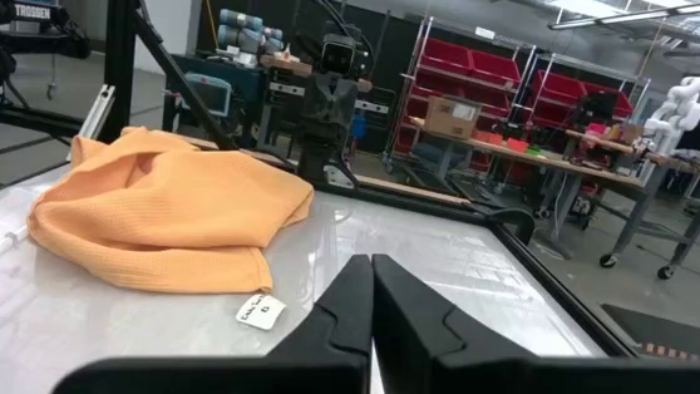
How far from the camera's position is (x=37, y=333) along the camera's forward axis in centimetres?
28.2

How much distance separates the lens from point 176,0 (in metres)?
4.649

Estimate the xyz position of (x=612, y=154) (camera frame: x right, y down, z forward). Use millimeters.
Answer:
(2277, -363, 3603)

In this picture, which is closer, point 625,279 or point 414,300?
point 414,300

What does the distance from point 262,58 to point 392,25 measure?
194.3cm

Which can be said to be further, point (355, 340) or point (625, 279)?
point (625, 279)

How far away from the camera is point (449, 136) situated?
10.167 ft

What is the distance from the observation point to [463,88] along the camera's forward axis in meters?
4.428

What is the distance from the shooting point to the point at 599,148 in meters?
3.608

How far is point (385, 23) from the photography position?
4.271 meters

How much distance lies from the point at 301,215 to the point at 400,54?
4125 millimetres

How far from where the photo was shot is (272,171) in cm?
62.1

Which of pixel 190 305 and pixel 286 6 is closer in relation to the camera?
pixel 190 305

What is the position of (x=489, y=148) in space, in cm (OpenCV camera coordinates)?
(103.2, -35.6, 305.3)

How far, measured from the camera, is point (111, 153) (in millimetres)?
512

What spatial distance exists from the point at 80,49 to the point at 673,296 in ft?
13.100

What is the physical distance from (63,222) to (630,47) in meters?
6.157

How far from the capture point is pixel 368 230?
63.3 centimetres

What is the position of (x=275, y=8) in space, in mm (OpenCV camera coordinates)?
(-756, -1902, 4073)

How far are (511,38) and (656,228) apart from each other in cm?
256.5

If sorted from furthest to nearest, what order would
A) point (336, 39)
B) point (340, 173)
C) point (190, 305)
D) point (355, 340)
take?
1. point (340, 173)
2. point (336, 39)
3. point (190, 305)
4. point (355, 340)

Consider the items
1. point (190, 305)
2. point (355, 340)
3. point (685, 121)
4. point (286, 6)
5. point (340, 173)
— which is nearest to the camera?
point (355, 340)

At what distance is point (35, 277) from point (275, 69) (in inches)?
106.78
